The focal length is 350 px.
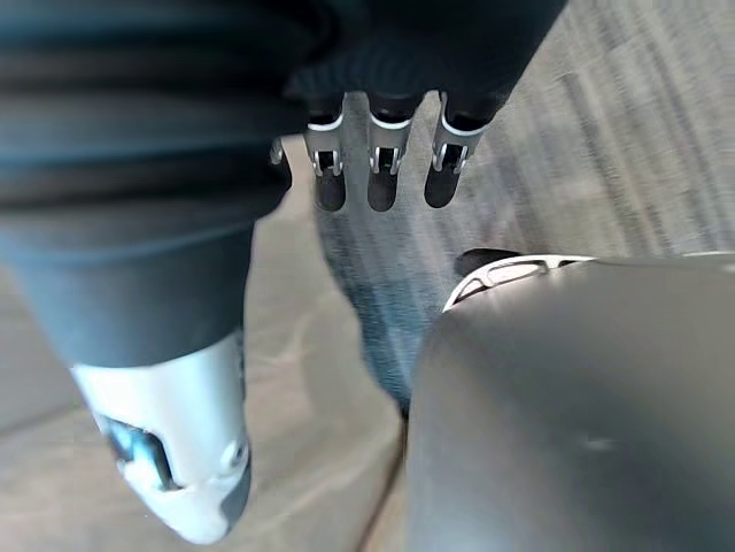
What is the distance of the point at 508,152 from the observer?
0.556 m

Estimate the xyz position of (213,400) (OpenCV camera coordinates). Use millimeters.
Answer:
(-33, 26, 80)

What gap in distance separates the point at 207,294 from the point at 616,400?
0.411 feet

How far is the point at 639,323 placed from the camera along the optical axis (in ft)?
0.438

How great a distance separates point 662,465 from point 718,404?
1.06 inches

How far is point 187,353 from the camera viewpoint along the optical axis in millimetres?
70

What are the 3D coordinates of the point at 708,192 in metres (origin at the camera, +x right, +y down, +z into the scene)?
(0.511, -0.142, 0.498)

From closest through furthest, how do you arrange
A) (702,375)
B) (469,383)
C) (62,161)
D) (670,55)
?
(62,161)
(702,375)
(469,383)
(670,55)

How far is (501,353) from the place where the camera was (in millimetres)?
152

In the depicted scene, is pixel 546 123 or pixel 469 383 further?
pixel 546 123

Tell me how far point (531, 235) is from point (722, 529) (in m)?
0.542

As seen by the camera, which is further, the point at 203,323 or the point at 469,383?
the point at 469,383

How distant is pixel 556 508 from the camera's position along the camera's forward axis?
0.095 m

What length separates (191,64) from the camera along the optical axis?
0.044 meters

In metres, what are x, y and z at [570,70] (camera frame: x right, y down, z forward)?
(0.321, -0.331, 0.522)

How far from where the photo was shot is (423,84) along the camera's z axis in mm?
68

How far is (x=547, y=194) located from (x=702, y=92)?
249 mm

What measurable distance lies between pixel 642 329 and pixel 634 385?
0.096 feet

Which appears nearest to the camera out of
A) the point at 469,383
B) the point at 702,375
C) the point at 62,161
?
the point at 62,161

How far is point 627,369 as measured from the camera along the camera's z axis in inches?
4.67

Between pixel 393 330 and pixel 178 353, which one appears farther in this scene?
pixel 393 330

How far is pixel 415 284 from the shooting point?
61.6 cm

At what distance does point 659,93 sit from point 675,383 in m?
0.608
